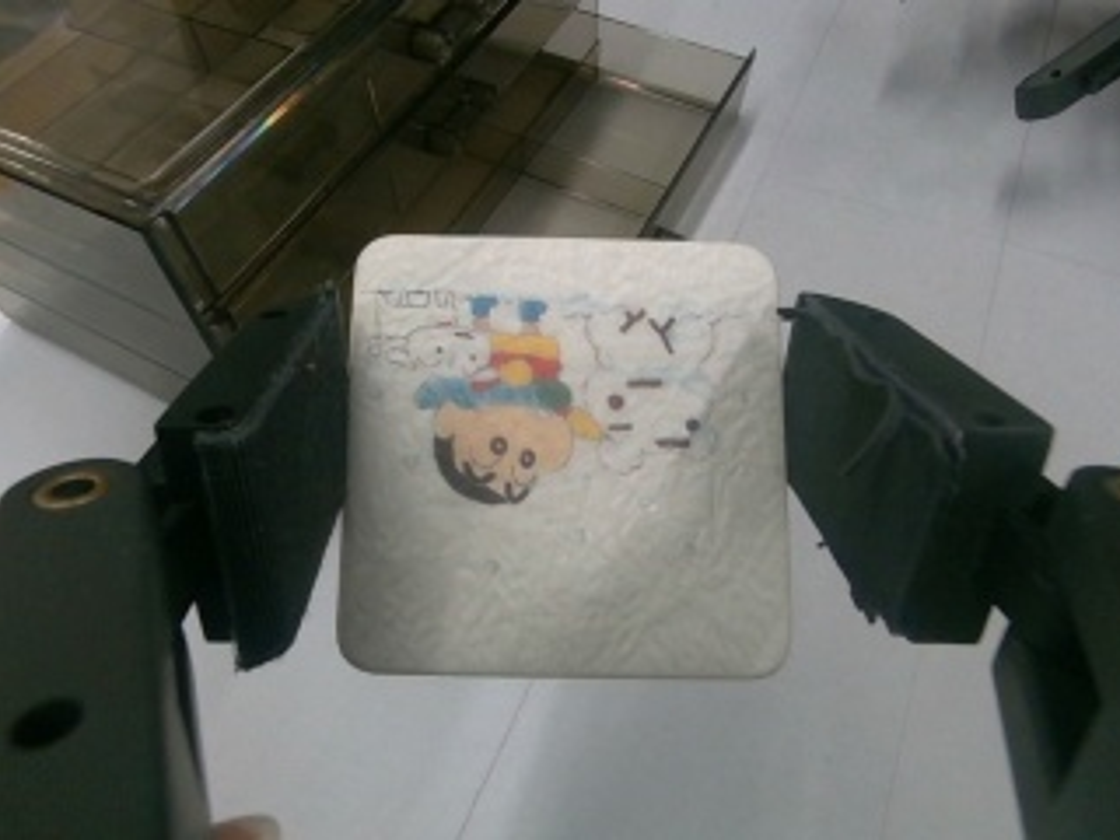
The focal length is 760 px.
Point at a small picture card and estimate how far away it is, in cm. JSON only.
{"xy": [561, 544], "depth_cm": 8.6}
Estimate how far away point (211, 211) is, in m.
0.173
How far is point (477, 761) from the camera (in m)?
0.193
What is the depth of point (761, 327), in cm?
9.1
